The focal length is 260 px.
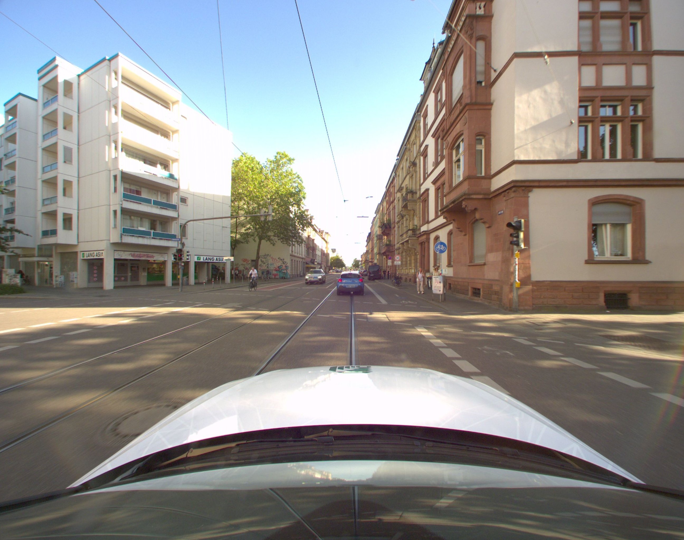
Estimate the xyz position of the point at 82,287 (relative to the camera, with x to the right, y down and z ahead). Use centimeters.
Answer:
(-2294, 160, 2220)

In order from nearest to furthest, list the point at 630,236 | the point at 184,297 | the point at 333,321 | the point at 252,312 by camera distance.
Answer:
the point at 333,321, the point at 252,312, the point at 630,236, the point at 184,297

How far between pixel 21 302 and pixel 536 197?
82.2ft

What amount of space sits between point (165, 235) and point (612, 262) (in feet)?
97.9

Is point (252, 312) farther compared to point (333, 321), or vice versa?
point (252, 312)

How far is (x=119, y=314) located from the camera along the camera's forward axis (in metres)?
8.72

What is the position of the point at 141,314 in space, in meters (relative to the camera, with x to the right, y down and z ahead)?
(-7.08, 1.56, 8.83)

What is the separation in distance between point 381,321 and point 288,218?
32.4m

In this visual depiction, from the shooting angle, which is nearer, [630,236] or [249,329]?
[249,329]

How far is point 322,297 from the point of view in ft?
47.5

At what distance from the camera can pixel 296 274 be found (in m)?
51.4

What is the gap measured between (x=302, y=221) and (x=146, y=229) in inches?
798

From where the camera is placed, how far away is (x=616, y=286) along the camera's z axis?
961cm

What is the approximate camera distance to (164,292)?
741 inches

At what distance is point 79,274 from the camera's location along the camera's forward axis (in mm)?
22050

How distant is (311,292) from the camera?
17.4 m

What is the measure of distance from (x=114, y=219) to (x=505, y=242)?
27.8 metres

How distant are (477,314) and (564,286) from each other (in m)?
3.70

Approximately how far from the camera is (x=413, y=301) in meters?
12.6

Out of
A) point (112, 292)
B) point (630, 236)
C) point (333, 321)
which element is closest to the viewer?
point (333, 321)

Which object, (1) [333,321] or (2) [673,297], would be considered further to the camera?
(2) [673,297]

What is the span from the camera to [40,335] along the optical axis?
5.96 metres

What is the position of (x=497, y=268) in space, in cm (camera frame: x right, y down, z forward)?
(647, -2, 1100)
